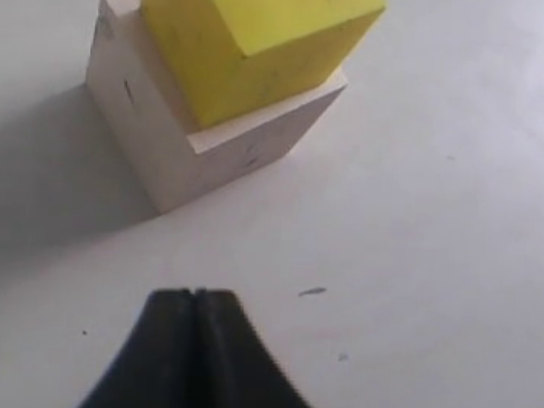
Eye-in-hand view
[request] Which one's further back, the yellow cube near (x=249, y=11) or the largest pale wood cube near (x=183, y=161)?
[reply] the largest pale wood cube
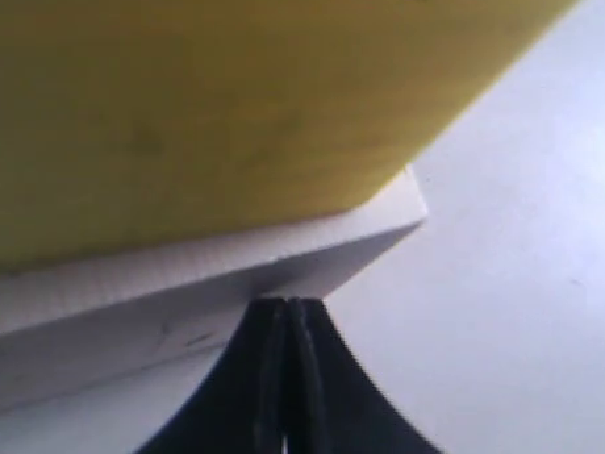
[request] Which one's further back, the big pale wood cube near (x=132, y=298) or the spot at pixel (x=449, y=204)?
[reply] the spot at pixel (x=449, y=204)
